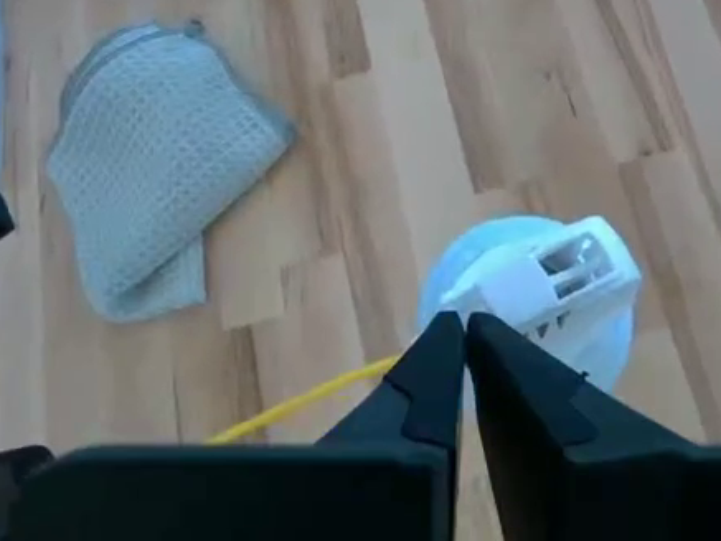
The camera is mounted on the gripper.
<question>Along whichever side is longest, how long is the microfiber cloth at (170,142) in centimeters? Tell me briefly.</question>
<answer>Around 17.6 cm long.</answer>
<question>What's the actual width across the microfiber cloth at (170,142) in centimeters? Tell me briefly.</question>
<answer>11.7 cm wide.</answer>
<question>From the camera, how far is the microfiber cloth at (170,142) in centimeters? Tell me briefly.</question>
<answer>Estimated at 32.7 cm.</answer>
